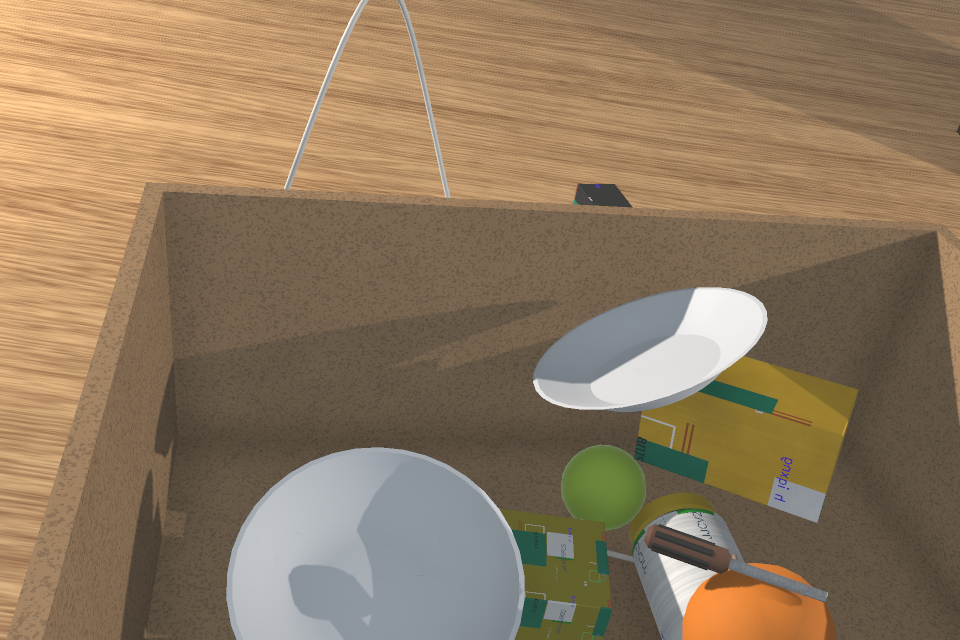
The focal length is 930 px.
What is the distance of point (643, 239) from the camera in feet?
2.26

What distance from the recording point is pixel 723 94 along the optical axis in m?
1.60

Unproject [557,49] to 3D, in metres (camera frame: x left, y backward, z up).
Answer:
(-0.140, -1.680, 0.488)

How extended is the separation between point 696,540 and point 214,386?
38.5cm

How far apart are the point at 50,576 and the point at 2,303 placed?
1.883ft

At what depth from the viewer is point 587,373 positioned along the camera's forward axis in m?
0.66

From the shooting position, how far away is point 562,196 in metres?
1.19

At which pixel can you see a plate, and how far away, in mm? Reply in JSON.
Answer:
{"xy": [650, 350], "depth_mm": 656}

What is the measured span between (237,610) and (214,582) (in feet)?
0.46

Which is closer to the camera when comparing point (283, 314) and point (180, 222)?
point (180, 222)

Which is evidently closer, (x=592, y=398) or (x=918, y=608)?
(x=592, y=398)

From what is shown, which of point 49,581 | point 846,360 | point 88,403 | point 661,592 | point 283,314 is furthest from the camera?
point 846,360

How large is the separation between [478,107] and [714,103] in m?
0.43

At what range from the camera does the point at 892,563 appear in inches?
28.58

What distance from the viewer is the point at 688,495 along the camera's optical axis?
65.6 cm

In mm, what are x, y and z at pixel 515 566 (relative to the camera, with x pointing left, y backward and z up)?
(-20, -534, -141)

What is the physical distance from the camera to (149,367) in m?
0.57

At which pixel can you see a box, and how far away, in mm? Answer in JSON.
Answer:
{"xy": [754, 435], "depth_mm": 611}

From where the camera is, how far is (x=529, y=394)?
76.0cm
